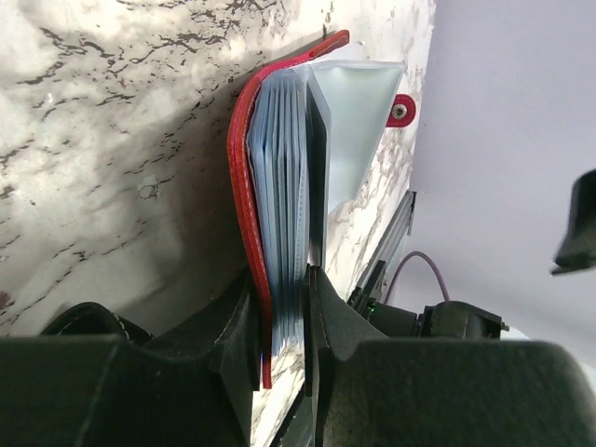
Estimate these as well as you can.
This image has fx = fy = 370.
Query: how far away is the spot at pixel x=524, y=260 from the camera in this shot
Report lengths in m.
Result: approximately 0.625 metres
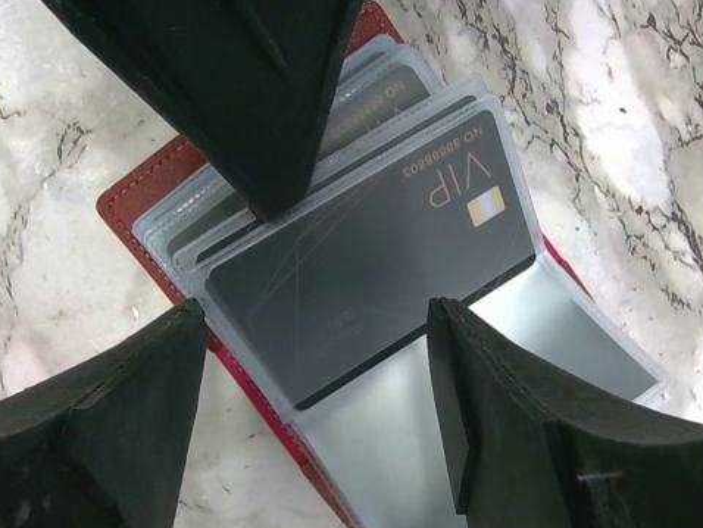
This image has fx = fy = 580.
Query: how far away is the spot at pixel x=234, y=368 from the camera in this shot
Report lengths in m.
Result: approximately 0.180 metres
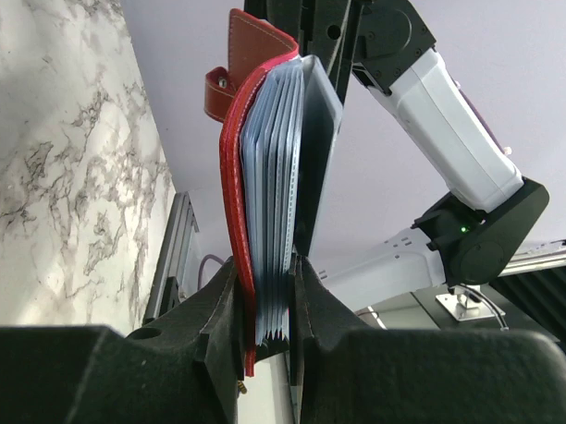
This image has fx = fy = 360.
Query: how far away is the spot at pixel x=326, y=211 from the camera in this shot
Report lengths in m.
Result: approximately 0.717 metres
